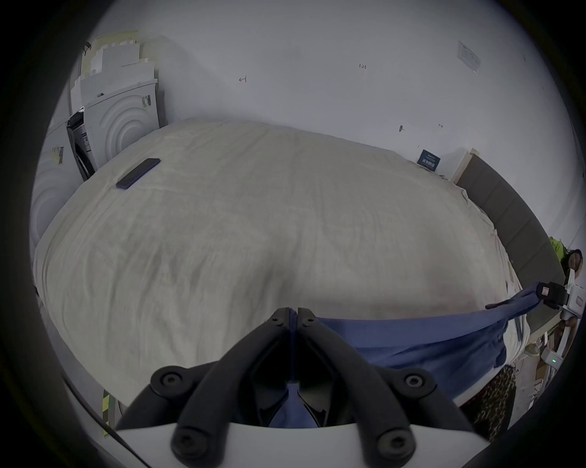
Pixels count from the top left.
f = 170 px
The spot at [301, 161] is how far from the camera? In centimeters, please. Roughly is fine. 52 cm
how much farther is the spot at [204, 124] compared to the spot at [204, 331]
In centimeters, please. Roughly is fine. 56 cm
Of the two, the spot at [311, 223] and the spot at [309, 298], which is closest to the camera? the spot at [309, 298]
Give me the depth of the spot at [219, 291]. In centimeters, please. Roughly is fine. 23 cm
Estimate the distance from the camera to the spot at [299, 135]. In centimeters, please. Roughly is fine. 74 cm
